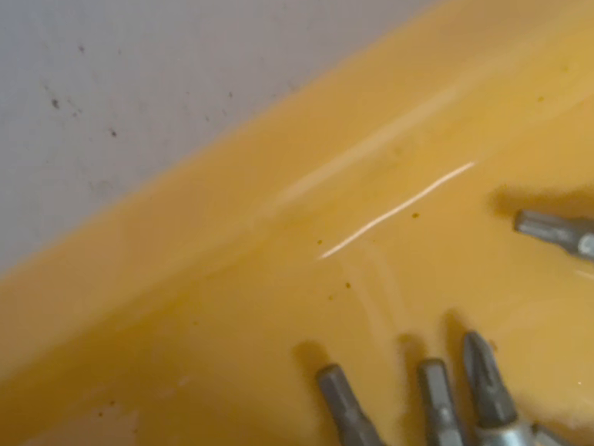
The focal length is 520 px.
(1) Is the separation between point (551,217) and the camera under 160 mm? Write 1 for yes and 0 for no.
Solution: 1
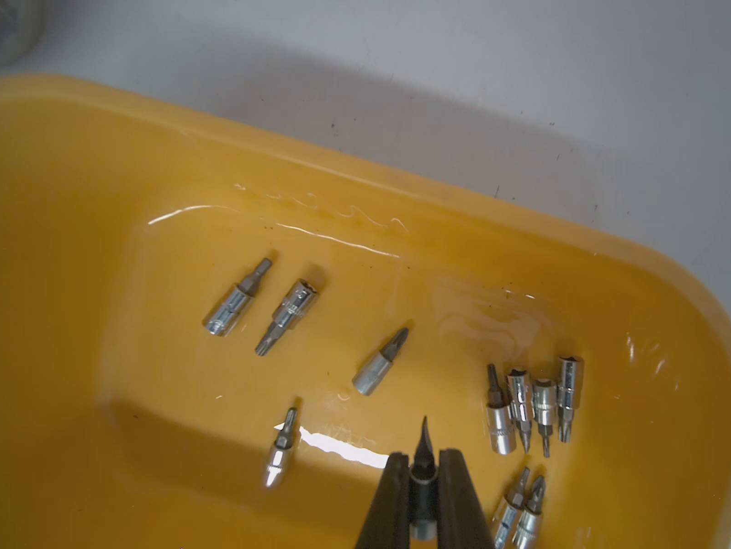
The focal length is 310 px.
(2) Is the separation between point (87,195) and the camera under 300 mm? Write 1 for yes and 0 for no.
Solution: 1
